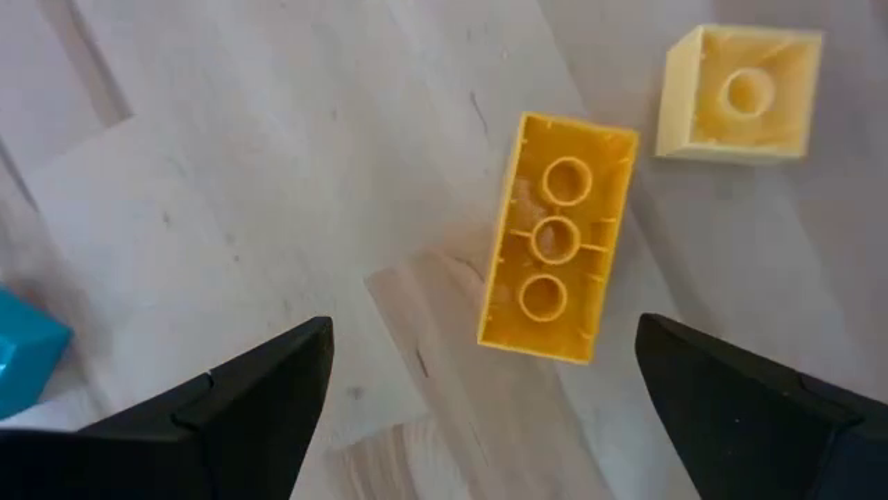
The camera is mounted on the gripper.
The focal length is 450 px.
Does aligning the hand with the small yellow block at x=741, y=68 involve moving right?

yes

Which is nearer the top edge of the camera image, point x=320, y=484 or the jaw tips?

the jaw tips

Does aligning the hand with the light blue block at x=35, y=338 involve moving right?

no

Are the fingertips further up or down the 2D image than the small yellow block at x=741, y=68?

down

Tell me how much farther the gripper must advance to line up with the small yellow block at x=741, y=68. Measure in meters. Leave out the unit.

0.032

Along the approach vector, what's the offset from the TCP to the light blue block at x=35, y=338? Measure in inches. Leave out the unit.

0.9

